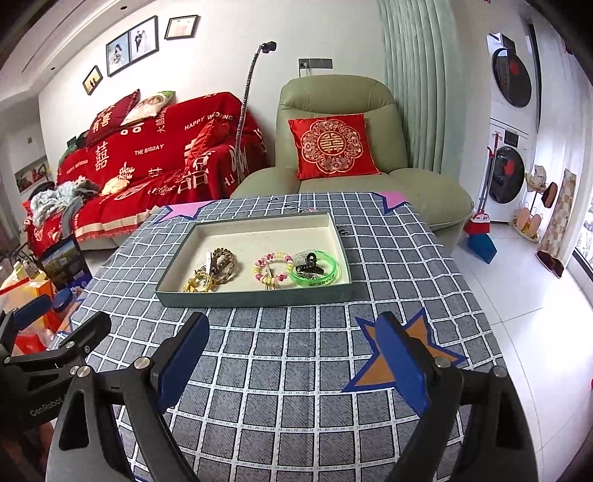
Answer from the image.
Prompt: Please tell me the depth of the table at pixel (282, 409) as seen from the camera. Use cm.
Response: roughly 18.9 cm

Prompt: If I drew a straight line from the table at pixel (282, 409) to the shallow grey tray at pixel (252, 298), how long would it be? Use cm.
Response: roughly 15.1 cm

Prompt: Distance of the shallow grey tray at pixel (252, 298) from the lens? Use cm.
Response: roughly 29.7 cm

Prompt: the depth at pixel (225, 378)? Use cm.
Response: roughly 22.0 cm

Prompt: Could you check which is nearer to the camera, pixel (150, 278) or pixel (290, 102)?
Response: pixel (150, 278)

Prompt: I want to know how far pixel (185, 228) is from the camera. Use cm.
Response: roughly 51.9 cm

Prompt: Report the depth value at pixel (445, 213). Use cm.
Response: roughly 72.9 cm

